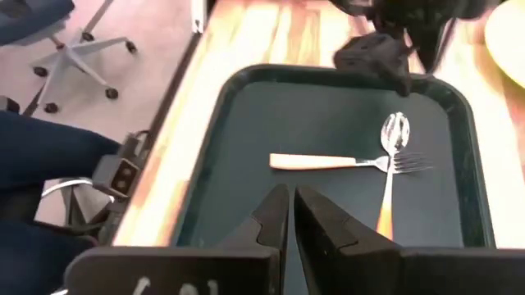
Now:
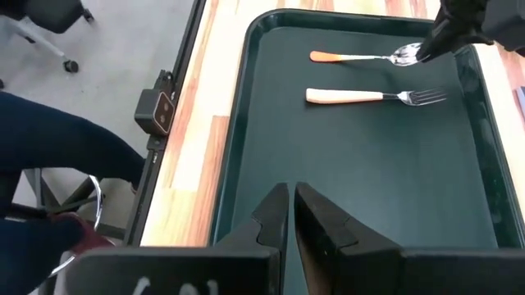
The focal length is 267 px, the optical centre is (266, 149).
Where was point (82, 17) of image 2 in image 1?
[126, 48]
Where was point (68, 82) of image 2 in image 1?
[108, 106]
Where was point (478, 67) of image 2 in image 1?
[473, 134]
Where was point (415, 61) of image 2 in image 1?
[400, 122]
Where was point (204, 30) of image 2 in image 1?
[186, 85]
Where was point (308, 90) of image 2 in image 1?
[273, 155]
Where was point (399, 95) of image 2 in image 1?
[375, 161]
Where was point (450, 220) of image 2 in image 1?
out of view
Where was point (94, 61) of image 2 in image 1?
[132, 89]
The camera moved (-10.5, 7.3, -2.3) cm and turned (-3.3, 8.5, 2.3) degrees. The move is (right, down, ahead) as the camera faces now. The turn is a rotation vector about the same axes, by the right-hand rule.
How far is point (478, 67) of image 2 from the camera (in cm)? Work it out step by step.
Same point in image 1: (473, 134)
Lens distortion: small
Corrected for the turn = (473, 134) rotated by (3.3, -8.5, -2.3) degrees = (416, 114)
Parallax in x = 416 - 478 = -62 px
Pixels from centre = 416 - 266 = 150 px
Depth = (focal length * move right - pixels from centre * move ahead) / parallax = (267 * (-10.5) - 150 * (-2.3)) / (-62) = (-2803.5 - (-345)) / (-62) = -2458.5 / (-62) = 39.7 cm
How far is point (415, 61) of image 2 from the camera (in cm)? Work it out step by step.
Same point in image 1: (400, 122)
Lens distortion: small
Corrected for the turn = (400, 122) rotated by (3.3, -8.5, -2.3) degrees = (353, 104)
Parallax in x = 353 - 415 = -62 px
Pixels from centre = 353 - 266 = 87 px
Depth = (focal length * move right - pixels from centre * move ahead) / parallax = (267 * (-10.5) - 87 * (-2.3)) / (-62) = (-2803.5 - (-200.1)) / (-62) = -2603.4 / (-62) = 42.0 cm
